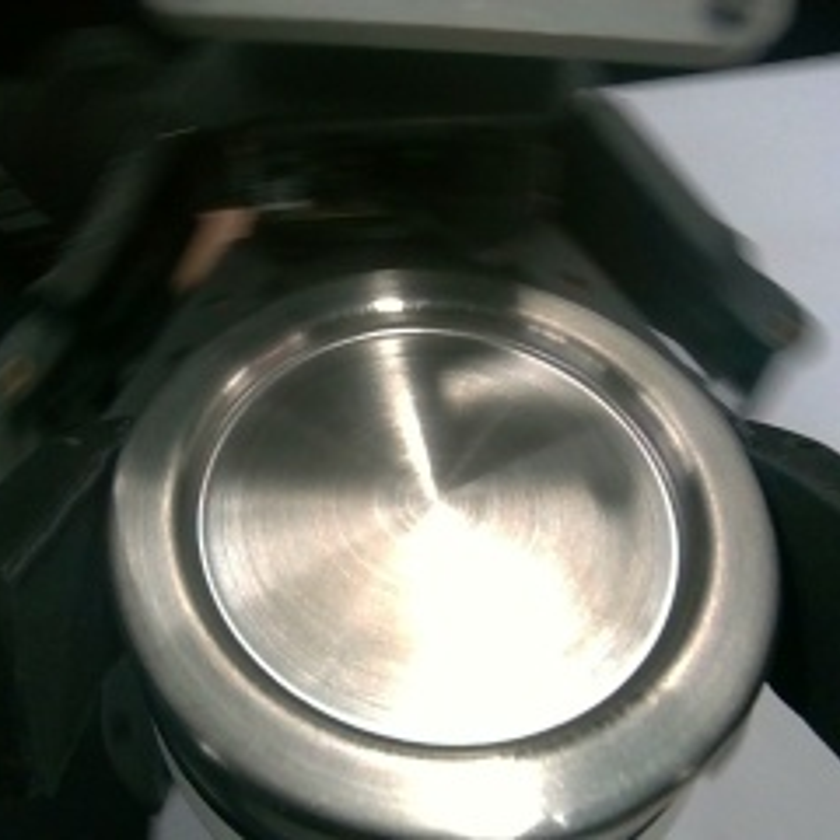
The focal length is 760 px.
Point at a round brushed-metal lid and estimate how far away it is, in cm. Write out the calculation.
Pixel: (442, 554)
Edges: (113, 554), (771, 554)
Apparent size = 771 − 113 = 658 px
True size ≈ 6.5 cm
Depth = focal length × true size ÷ apparent size = 760 × 6.5 ÷ 658 = 7.5 cm
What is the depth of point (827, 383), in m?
0.30
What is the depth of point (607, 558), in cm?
7.5
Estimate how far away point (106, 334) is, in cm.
12.5
